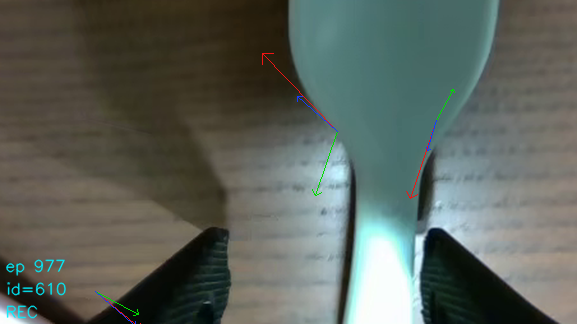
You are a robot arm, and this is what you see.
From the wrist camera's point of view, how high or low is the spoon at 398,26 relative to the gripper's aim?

Around 5.4 cm up, I think.

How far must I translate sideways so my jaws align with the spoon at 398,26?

My estimate is 1.5 cm right.

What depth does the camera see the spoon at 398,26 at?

6.8 cm or so.

